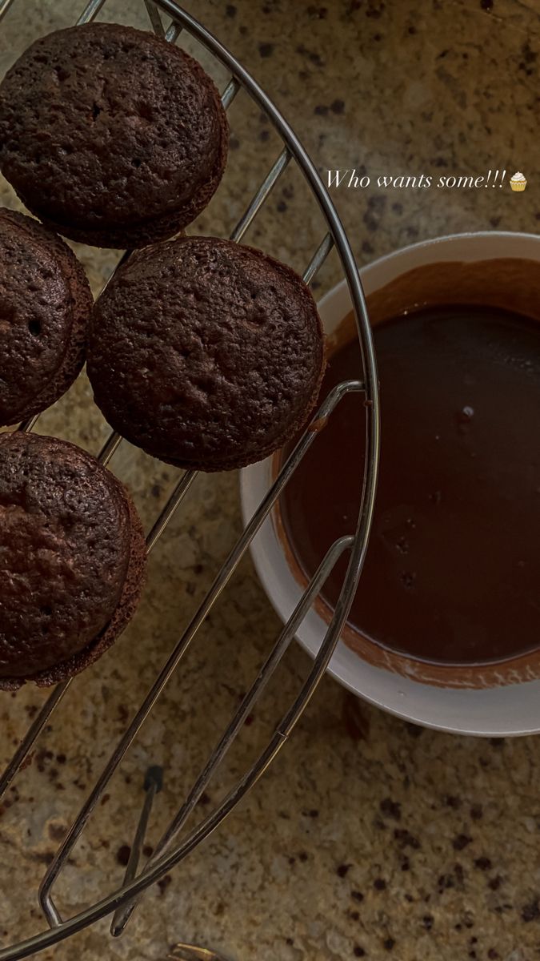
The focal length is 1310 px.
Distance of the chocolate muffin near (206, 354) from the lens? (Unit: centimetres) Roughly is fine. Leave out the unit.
38
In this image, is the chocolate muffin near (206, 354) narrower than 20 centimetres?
Yep.
